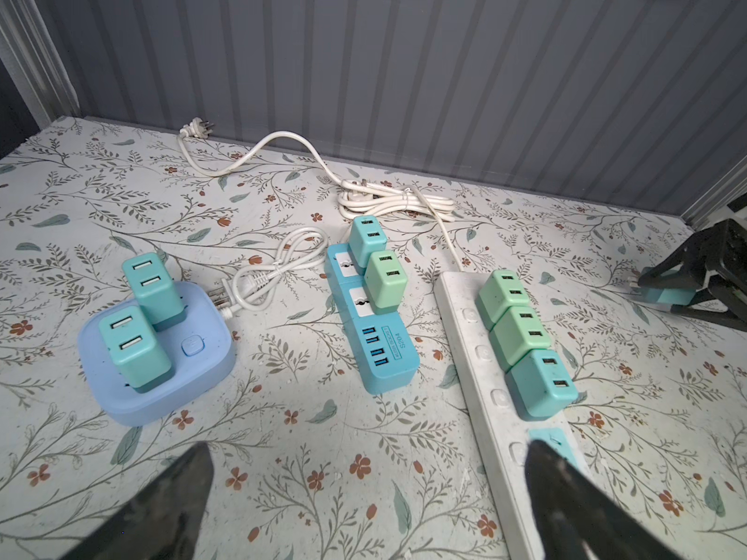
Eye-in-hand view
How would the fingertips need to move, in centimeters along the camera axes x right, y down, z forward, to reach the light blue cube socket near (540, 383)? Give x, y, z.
(13.7, 2.6, 15.4)
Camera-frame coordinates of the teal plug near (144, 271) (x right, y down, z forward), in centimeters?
(-17.0, -0.6, 23.9)
